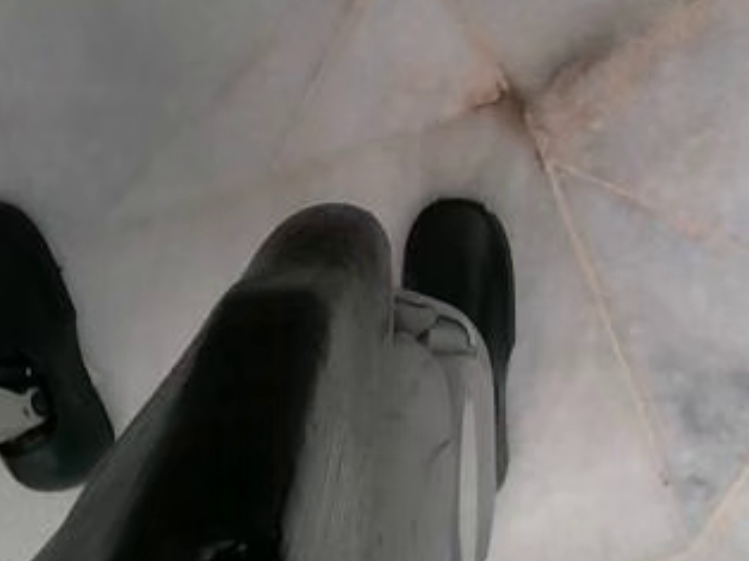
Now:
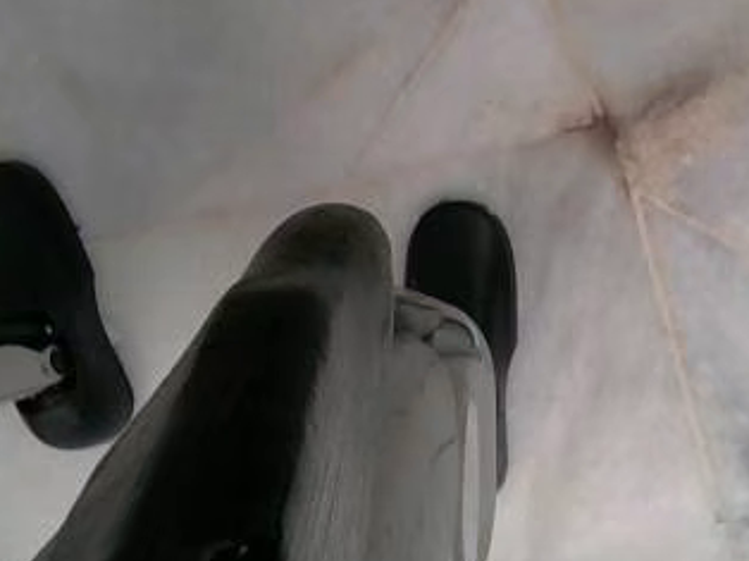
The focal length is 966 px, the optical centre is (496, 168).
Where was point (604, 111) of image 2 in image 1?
[510, 84]
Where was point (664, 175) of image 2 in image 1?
[575, 142]
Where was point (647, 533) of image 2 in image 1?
[596, 501]
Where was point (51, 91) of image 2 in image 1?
out of view
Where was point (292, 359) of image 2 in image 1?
on the gripper
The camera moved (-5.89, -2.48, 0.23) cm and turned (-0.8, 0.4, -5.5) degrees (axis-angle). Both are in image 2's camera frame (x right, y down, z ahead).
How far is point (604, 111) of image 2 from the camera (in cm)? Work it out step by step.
In image 1: (510, 84)
Lens distortion: small
With the camera's turn undone = (510, 84) rotated by (0.8, -0.4, 5.5) degrees = (512, 72)
Shift in x = 512 - 604 = -92 px
Pixels from centre = 512 - 496 = 16 px
Depth = (focal length * move right - pixels from centre * move ahead) / shift = (966 * (-5.89) - 16 * 0.23) / (-92) = (-5689.74 - 3.68) / (-92) = -5693.42 / (-92) = 61.9 cm
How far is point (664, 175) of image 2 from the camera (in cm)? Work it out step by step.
In image 1: (575, 142)
Lens distortion: small
With the camera's turn undone = (575, 142) rotated by (0.8, -0.4, 5.5) degrees = (571, 136)
Shift in x = 571 - 664 = -93 px
Pixels from centre = 571 - 496 = 75 px
Depth = (focal length * move right - pixels from centre * move ahead) / shift = (966 * (-5.89) - 75 * 0.23) / (-93) = (-5689.74 - 17.25) / (-93) = -5706.99 / (-93) = 61.4 cm
